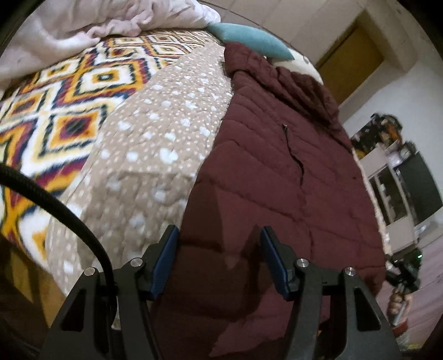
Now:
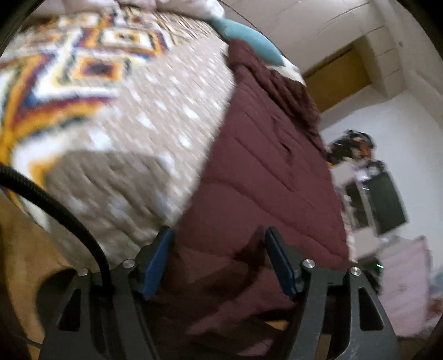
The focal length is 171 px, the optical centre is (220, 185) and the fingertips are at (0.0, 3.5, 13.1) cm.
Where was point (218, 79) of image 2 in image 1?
[210, 95]
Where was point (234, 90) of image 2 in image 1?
[230, 102]
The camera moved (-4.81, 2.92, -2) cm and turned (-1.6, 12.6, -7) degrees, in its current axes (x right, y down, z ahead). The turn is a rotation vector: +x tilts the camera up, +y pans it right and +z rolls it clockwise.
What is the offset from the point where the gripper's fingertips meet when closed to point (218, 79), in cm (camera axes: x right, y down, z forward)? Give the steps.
Same point in image 1: (210, 95)
Lens distortion: noticeable, but triangulation still works here
Without the rotation = (210, 95) rotated by (1.6, -12.6, 7) degrees = (183, 83)
Parallax in x = 183 - 218 = -35 px
Pixels from centre = 183 - 220 = -37 px
Depth = (focal length × move right - pixels from centre × move ahead) / parallax = (171 × (-4.81) - (-37) × (-2)) / (-35) = (-822.51 - 74) / (-35) = -896.51 / (-35) = 25.6 cm
Right of the camera ≈ -0.3 cm
Down from the camera ≈ -18.3 cm
Offset = (right, down, depth) - fingertips = (-0.3, -18.3, 25.6) - (0.0, 3.5, 13.1) = (-0.3, -21.8, 12.5) cm
Between the fingers? no
